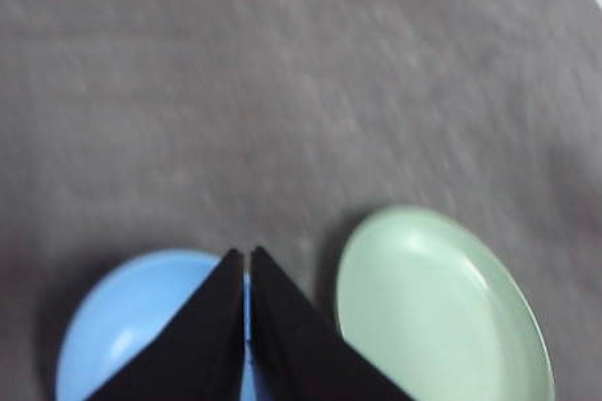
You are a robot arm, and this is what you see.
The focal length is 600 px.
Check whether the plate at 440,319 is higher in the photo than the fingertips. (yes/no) No.
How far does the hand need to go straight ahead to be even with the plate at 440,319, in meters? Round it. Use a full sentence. The approach depth from the fingertips to the plate at 440,319 is about 0.29 m.
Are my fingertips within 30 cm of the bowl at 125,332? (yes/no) yes
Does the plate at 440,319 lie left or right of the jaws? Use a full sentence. To grasp the plate at 440,319, the jaws have to slide right.
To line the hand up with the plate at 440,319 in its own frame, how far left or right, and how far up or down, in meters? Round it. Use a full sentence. The sideways and vertical offset from the gripper's axis to the plate at 440,319 is 0.15 m right and 0.24 m down.
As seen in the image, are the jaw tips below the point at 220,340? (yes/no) No.
